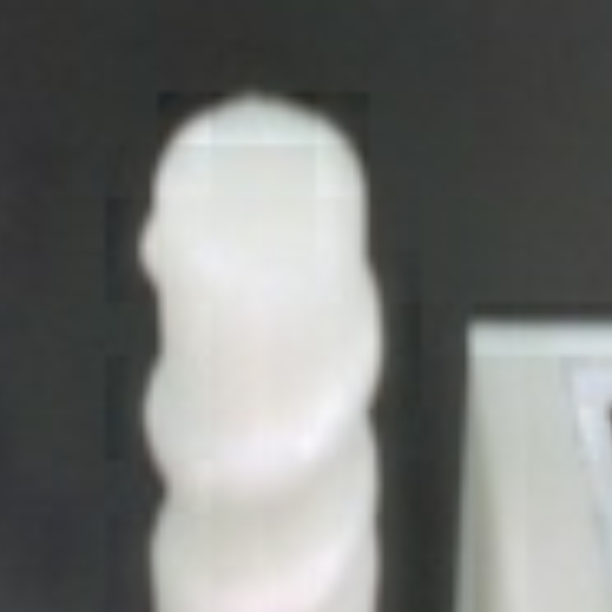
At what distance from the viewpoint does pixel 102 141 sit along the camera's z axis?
17.4 centimetres

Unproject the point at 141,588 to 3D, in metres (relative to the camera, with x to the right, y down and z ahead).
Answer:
(-0.026, 0.025, 0.165)

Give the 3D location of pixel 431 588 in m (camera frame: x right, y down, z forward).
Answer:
(0.019, 0.024, 0.163)

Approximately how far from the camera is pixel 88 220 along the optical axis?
17.2cm

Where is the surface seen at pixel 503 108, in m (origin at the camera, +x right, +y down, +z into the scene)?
(0.033, -0.018, 0.172)

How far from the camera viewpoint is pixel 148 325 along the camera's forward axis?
170mm

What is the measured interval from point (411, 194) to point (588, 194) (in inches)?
1.12

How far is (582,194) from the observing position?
0.556 ft

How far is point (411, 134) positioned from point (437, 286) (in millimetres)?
15

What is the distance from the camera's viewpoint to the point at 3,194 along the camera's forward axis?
173mm

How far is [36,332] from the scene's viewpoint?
0.17 meters

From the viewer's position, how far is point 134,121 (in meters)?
0.17

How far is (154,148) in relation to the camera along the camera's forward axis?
0.17 meters

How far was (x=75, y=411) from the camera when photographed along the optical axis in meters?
0.17
